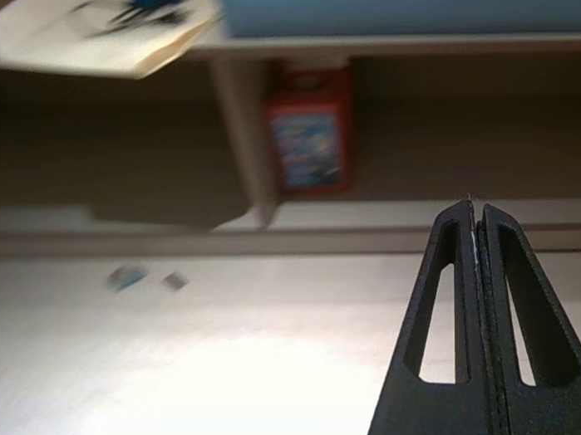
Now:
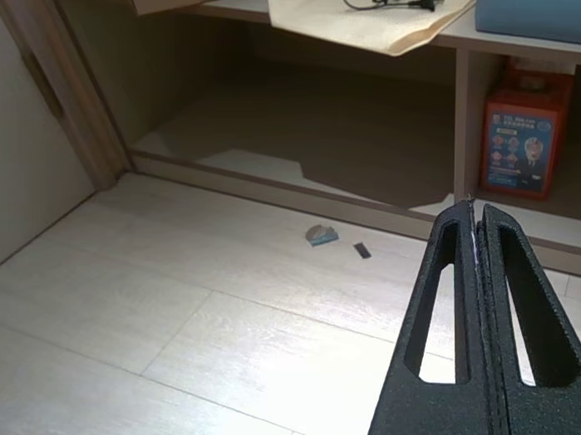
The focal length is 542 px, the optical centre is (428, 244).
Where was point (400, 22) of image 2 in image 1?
[145, 41]
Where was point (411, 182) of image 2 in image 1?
[212, 201]
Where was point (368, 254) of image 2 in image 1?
[183, 283]
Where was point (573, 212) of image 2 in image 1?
[375, 196]
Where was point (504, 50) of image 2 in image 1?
[261, 53]
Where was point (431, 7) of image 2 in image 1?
[179, 20]
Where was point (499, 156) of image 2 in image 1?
[292, 157]
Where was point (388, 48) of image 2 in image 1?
[135, 68]
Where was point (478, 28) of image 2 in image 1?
[231, 35]
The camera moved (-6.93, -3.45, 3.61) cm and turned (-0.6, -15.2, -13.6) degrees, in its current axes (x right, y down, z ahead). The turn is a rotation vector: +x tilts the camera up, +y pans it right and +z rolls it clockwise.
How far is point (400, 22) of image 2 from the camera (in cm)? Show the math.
Same point in image 1: (145, 41)
Lens distortion: small
Without the rotation = (145, 41) rotated by (0.6, 15.2, 13.6) degrees = (357, 12)
Disparity in x = 357 - 400 = -43 px
Pixels from centre = 357 - 428 = -71 px
Depth = (focal length · move right - pixels from centre · move ahead) / disparity = (542 · (-6.93) - (-71) · 3.61) / (-43) = (-3756.06 - (-256.31)) / (-43) = -3499.75 / (-43) = 81.4 cm
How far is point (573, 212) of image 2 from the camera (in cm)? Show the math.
Same point in image 1: (375, 196)
Lens distortion: small
Without the rotation = (375, 196) rotated by (0.6, 15.2, 13.6) degrees = (532, 196)
Disparity in x = 532 - 573 = -41 px
Pixels from centre = 532 - 428 = 104 px
Depth = (focal length · move right - pixels from centre · move ahead) / disparity = (542 · (-6.93) - 104 · 3.61) / (-41) = (-3756.06 - 375.44) / (-41) = -4131.5 / (-41) = 100.8 cm
